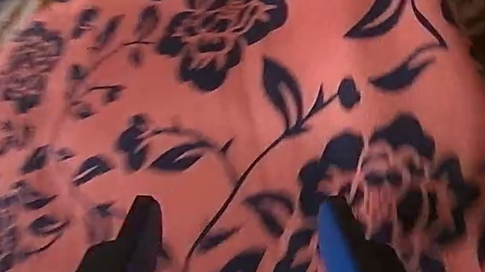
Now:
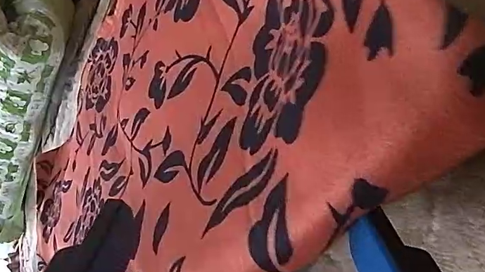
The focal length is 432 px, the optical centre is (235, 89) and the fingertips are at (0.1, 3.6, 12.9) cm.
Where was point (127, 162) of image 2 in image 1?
[63, 206]
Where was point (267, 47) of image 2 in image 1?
[319, 187]
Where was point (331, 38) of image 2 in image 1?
[453, 260]
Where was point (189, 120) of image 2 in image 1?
[182, 212]
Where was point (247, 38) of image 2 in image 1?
[292, 160]
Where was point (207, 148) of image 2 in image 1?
[215, 265]
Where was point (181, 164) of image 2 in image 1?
[168, 262]
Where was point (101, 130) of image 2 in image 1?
[22, 139]
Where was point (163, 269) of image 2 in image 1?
out of view
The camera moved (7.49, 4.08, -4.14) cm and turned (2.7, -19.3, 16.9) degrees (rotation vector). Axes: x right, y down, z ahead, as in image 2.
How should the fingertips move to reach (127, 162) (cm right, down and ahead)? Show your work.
Match in image 1: (63, 206)
Lens distortion: large, but it has little effect on this depth
With the camera's turn undone = (63, 206) rotated by (-2.7, 19.3, -16.9) degrees = (255, 243)
Shift in x = 255 - 127 = 128 px
Pixels from centre = 255 - 235 = 20 px
Depth = (focal length * move right - pixels from centre * move ahead) / shift = (432 * 7.49 - 20 * (-4.14)) / 128 = (3235.68 - (-82.8)) / 128 = 3318.48 / 128 = 25.9 cm
Right of the camera: about -6.7 cm
Down from the camera: about 4.5 cm
From the fingertips = (right, down, depth) - fingertips = (-6.7, 4.5, 25.9) - (0.1, 3.6, 12.9) = (-6.8, 0.9, 13.0) cm
Between the fingers? no
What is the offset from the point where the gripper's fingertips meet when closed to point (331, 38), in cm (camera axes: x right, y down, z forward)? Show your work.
Match in image 1: (453, 260)
Lens distortion: too large to triangulate
Estimated depth: about 11.3 cm
Right of the camera = (x - centre x) * depth / focal length = (331 - 235) * 11.3 / 432 = 2.5 cm
Down from the camera = (y - centre y) * depth / focal length = (38 - 89) * 11.3 / 432 = -1.3 cm
From the fingertips = (right, down, depth) - fingertips = (2.5, -1.3, 11.3) - (0.1, 3.6, 12.9) = (2.4, -4.9, -1.6) cm
Between the fingers? no
